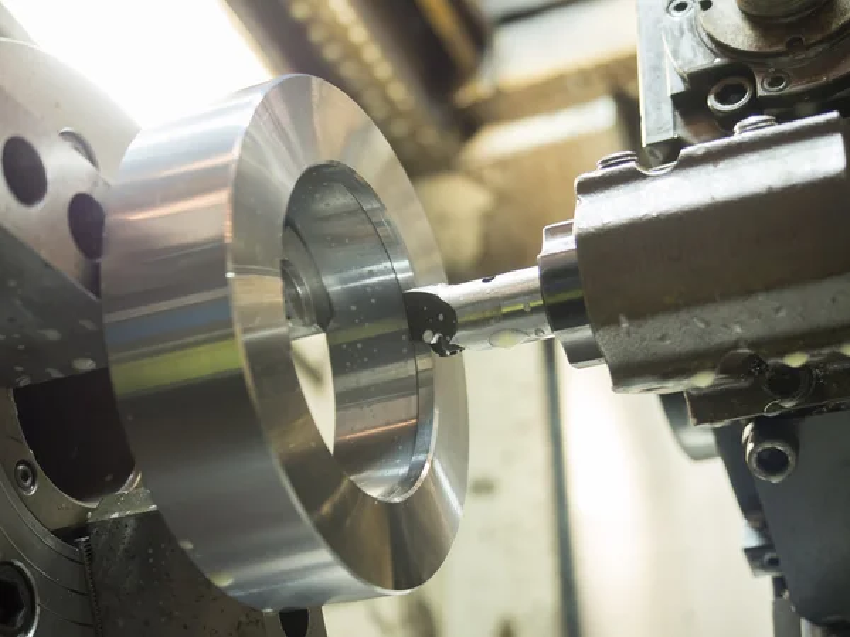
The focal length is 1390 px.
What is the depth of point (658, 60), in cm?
67.1
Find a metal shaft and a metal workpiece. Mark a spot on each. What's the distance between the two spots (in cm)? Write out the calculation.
Metal shaft: at (479, 313), depth ~ 56.9 cm
Metal workpiece: at (247, 364), depth ~ 48.1 cm
Difference across the image ~ 8.5 cm
Depth difference = 56.9 - 48.1 = 8.8 cm
Distance = sqrt(difference across the image**2 + depth difference**2) = sqrt(8.5**2 + 8.8**2) = 12.2 cm
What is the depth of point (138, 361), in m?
0.495
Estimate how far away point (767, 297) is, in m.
0.504
